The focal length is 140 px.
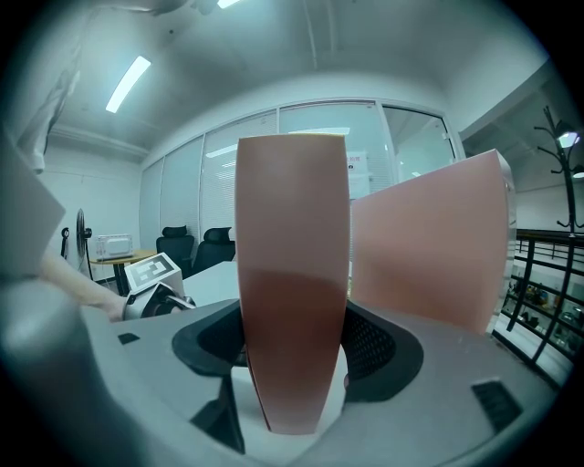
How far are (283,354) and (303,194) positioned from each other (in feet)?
0.338

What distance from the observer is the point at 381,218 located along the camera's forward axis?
17.3 centimetres

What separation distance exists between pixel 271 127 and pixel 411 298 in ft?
5.827

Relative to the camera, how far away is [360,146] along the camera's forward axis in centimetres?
112.0

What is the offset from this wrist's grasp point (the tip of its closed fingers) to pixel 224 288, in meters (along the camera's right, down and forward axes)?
(-0.293, 0.201, 0.462)

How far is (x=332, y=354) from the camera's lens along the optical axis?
76mm

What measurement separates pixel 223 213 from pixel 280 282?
65.19 inches

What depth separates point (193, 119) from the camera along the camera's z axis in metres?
1.614

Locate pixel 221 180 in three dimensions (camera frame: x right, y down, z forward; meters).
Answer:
(-0.825, -0.638, 1.502)

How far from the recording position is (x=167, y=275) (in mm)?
129

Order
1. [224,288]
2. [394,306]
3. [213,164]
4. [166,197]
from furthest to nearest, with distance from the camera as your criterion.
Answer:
1. [166,197]
2. [213,164]
3. [224,288]
4. [394,306]

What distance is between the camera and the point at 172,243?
1.438 meters

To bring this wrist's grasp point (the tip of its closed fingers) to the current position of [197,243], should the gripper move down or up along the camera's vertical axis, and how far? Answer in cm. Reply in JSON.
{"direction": "down", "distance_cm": 8.1}

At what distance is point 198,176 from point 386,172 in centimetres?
222.0

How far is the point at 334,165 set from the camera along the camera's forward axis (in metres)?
0.067

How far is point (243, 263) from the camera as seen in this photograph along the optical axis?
71 millimetres

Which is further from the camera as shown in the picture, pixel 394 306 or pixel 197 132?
pixel 197 132

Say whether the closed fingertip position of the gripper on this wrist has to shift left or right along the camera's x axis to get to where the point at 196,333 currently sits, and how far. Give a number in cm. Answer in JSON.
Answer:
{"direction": "left", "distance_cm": 3.1}

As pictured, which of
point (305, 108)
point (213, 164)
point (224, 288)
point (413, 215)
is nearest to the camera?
point (413, 215)

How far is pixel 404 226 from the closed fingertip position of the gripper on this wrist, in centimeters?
15.3

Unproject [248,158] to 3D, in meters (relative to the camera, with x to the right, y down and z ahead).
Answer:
(-0.021, -0.039, 0.065)

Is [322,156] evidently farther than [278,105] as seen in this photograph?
No

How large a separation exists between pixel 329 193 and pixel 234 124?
206.7cm

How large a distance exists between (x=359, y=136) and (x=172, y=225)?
276.9 cm

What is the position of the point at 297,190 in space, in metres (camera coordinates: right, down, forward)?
(0.004, -0.022, 0.067)

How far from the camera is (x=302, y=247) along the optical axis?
70 millimetres

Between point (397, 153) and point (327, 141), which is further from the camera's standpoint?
point (397, 153)
